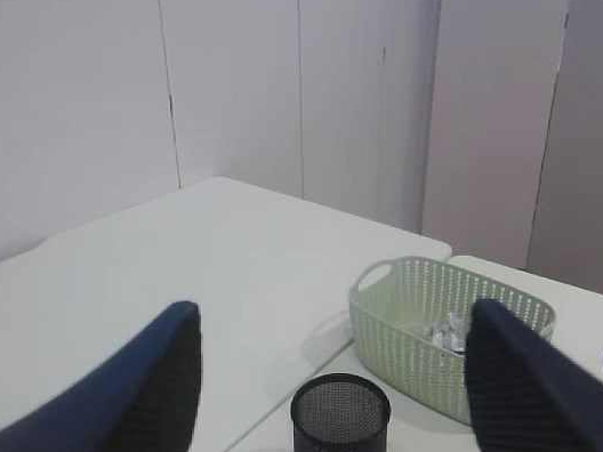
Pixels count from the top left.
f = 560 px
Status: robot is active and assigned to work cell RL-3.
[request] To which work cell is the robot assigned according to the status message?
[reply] The robot is assigned to work cell RL-3.
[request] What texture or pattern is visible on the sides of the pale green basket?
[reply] Small perforated holes
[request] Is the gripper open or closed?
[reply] The gripper is open.
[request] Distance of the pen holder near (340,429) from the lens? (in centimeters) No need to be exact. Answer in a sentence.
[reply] The distance between the lens and the pen holder near (340,429) is 54 cm.
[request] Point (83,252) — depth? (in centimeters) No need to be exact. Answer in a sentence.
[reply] The camera sees point (83,252) at a depth of 102 cm.
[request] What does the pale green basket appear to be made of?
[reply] Plastic
